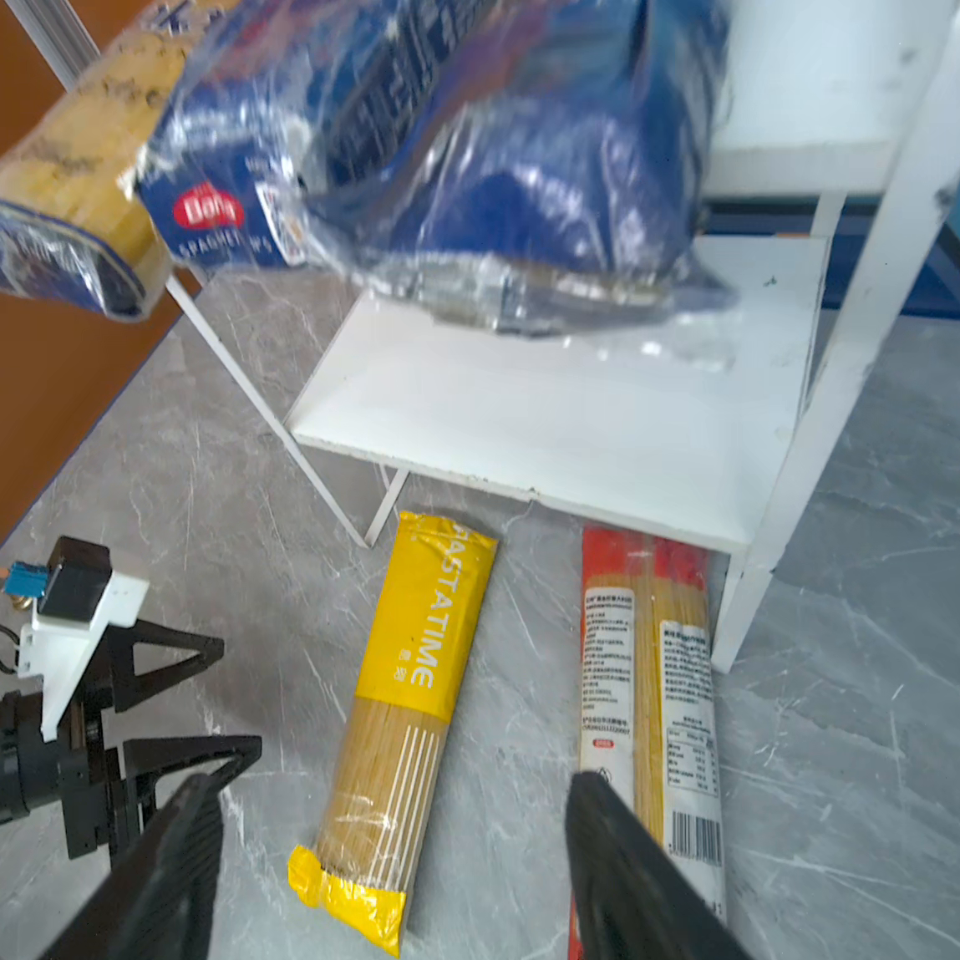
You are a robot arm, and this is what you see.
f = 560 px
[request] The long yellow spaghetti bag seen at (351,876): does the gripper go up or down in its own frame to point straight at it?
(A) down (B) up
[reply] A
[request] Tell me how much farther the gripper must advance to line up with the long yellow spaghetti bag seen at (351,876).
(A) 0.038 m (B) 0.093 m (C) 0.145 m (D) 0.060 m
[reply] C
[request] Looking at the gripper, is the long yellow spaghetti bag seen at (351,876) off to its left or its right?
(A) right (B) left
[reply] B
